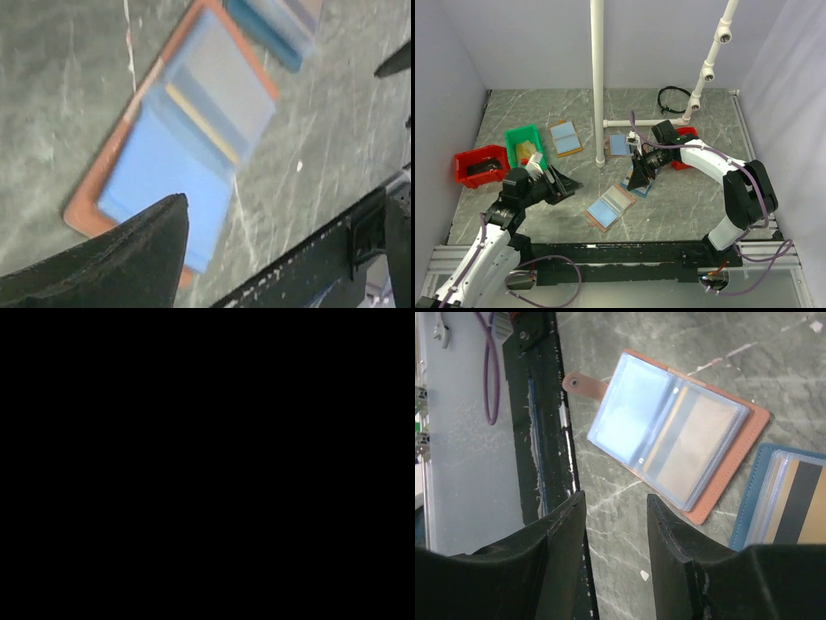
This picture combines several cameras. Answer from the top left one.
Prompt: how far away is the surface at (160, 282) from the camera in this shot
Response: 0.126 meters.

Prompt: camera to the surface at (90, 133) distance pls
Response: 0.254 meters from the camera.

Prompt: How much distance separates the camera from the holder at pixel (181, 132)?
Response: Its depth is about 0.284 meters.

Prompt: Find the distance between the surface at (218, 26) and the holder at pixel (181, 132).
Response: My estimate is 0.069 meters.

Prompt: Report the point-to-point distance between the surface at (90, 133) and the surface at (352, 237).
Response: About 0.346 meters apart.

